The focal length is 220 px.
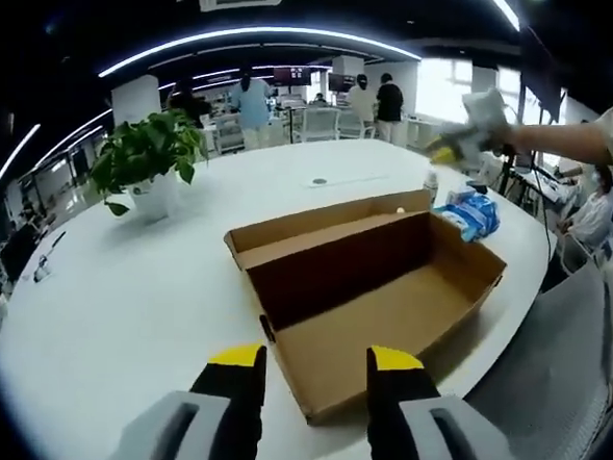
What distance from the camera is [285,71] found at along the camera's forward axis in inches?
101.63

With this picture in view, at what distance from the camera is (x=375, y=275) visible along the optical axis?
0.309 meters

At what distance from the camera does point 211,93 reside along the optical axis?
502.7 centimetres

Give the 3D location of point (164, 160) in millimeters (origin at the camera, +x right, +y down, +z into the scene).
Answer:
(-339, -171, 428)

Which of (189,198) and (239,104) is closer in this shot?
(189,198)

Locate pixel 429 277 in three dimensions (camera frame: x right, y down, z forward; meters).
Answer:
(0.195, 0.073, 0.305)

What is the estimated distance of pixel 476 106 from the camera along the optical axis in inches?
9.72

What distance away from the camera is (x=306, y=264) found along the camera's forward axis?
24.8cm

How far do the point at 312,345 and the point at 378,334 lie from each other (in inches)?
3.17

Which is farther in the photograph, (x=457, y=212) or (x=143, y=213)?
(x=143, y=213)

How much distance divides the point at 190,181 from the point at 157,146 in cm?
13.0

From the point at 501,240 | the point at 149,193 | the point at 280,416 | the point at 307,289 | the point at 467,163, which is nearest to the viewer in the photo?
the point at 280,416

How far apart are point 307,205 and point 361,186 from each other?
191 millimetres

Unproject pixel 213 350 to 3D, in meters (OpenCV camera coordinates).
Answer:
(-0.117, 0.145, 0.225)

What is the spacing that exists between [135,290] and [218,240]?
198 millimetres

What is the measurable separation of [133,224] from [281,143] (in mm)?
2744

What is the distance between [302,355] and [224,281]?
17.4cm

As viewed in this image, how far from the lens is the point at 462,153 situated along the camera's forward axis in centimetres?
29.9

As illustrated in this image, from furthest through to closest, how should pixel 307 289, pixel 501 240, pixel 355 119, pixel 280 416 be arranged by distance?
pixel 355 119 → pixel 501 240 → pixel 307 289 → pixel 280 416

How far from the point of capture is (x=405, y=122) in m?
3.423

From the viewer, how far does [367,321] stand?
0.251m

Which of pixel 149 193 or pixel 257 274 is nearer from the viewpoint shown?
pixel 257 274

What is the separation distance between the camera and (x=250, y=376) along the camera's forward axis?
0.241 ft
